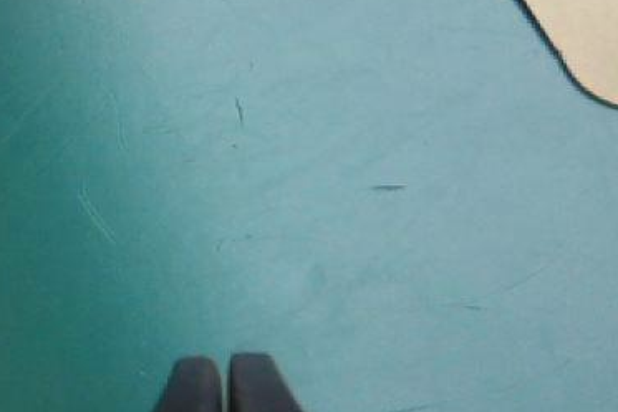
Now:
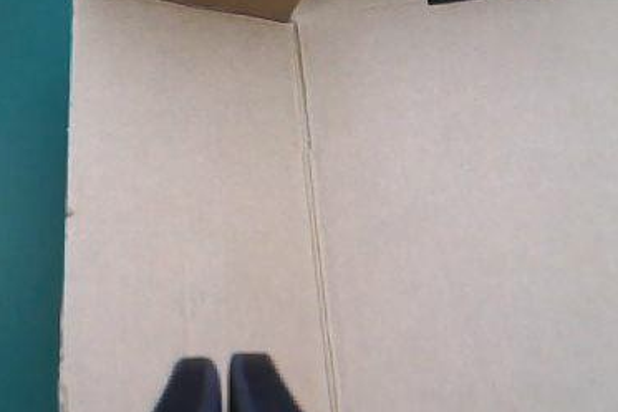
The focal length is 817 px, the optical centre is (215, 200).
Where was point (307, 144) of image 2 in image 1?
out of view
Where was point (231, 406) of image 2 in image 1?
on the gripper
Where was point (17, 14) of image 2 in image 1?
out of view
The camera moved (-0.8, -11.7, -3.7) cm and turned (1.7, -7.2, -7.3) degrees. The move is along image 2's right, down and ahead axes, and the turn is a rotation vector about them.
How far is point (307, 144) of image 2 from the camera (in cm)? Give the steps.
In image 1: out of view, so can't triangulate
Estimated depth ~ 33.1 cm
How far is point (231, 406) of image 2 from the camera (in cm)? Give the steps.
In image 1: it moves with the camera, so can't triangulate
Estimated depth ~ 10.1 cm
